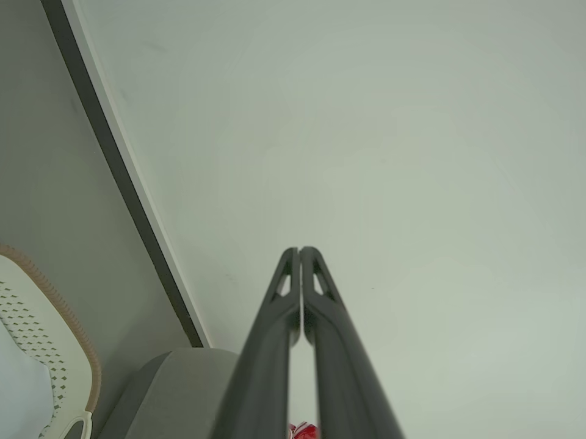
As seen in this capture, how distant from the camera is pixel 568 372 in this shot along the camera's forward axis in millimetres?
884

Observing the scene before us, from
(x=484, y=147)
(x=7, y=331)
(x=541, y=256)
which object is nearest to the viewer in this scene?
(x=7, y=331)

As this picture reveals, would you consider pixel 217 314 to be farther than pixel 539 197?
Yes

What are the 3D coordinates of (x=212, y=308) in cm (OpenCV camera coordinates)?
(-24.8, 27.3, 90.1)

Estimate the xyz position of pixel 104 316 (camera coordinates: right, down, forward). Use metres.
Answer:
(-0.415, 0.215, 0.637)

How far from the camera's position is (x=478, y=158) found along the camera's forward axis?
60.9 centimetres

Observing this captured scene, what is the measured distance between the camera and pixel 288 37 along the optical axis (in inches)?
21.16

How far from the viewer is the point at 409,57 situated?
0.535m

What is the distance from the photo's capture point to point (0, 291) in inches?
14.02

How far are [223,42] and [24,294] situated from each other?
0.508 m

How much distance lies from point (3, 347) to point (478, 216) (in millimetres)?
894

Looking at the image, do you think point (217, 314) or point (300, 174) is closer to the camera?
point (300, 174)

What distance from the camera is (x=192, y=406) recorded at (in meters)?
0.566

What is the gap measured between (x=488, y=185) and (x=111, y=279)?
86.3cm

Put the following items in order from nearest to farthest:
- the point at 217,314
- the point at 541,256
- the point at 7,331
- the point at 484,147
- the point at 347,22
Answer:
the point at 7,331 → the point at 347,22 → the point at 484,147 → the point at 541,256 → the point at 217,314

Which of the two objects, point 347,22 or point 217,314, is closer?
point 347,22

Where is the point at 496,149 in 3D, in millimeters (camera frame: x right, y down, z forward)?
(412, -143, 596)

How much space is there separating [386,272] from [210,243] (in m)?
0.466

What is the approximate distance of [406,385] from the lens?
991 mm

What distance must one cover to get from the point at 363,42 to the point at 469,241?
0.501 metres

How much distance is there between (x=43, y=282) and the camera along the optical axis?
0.357 m

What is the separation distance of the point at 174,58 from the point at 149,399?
2.247ft

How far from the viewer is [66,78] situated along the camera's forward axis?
584 millimetres
